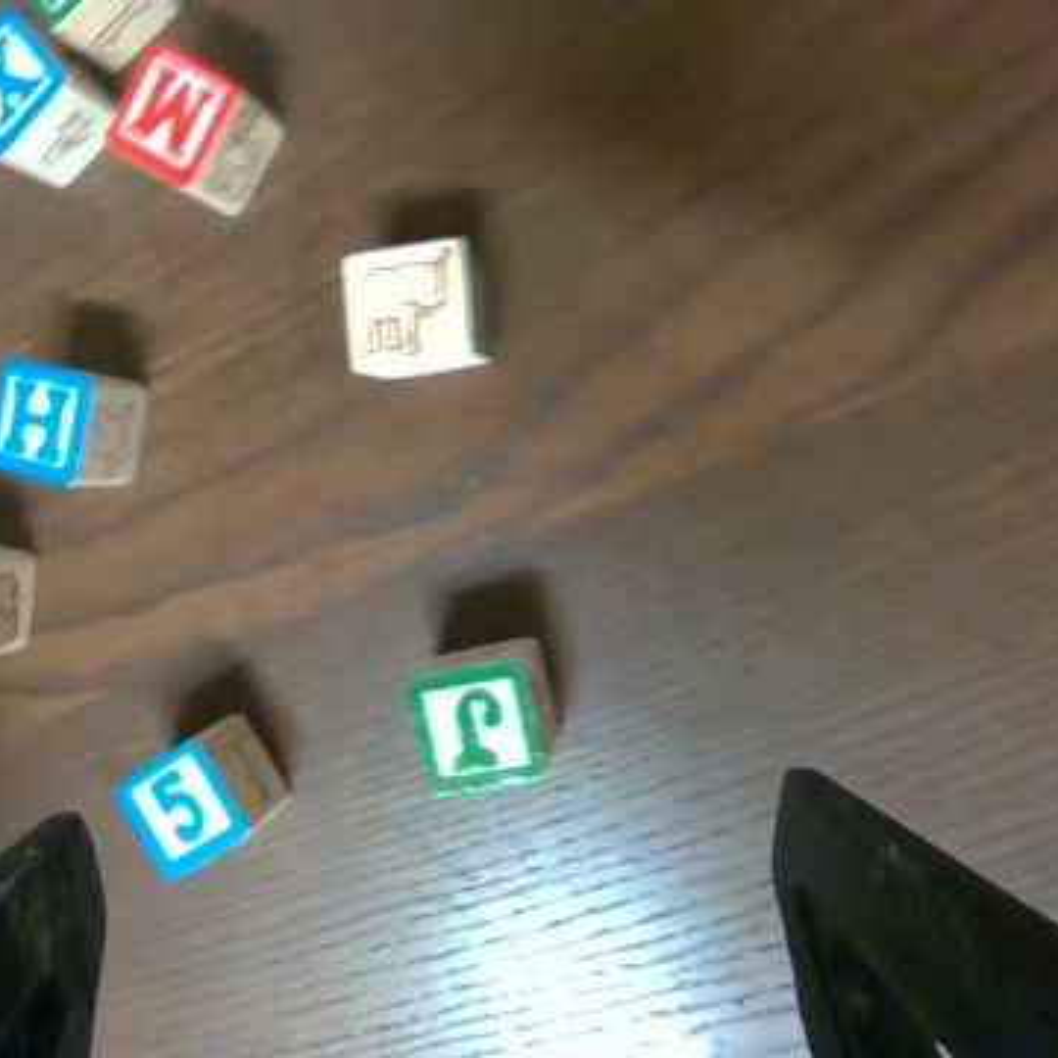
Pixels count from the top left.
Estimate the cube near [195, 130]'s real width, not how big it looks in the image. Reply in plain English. Just about 4.1 centimetres.
